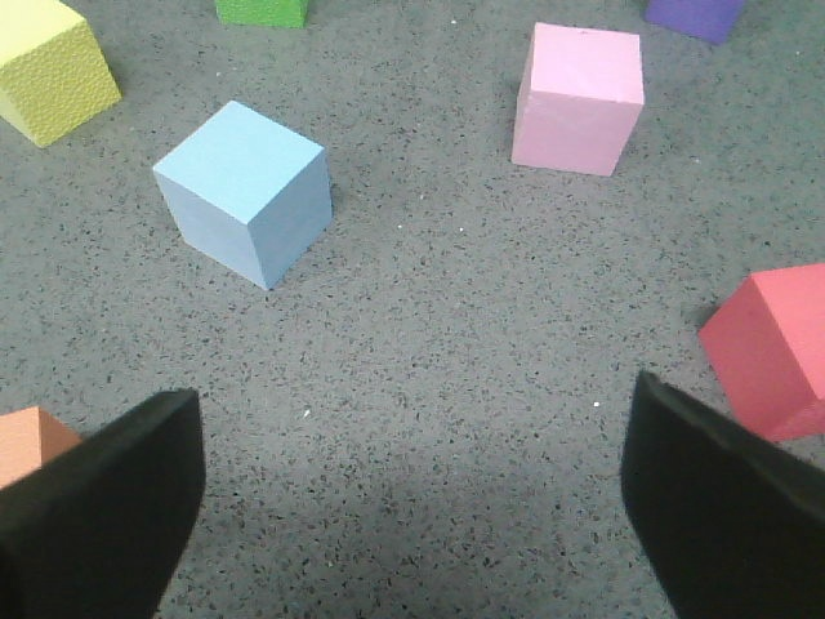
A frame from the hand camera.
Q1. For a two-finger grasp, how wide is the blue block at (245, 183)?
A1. around 8.6 cm

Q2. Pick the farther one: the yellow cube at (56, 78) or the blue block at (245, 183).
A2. the yellow cube

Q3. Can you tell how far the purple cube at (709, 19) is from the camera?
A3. around 45.5 cm

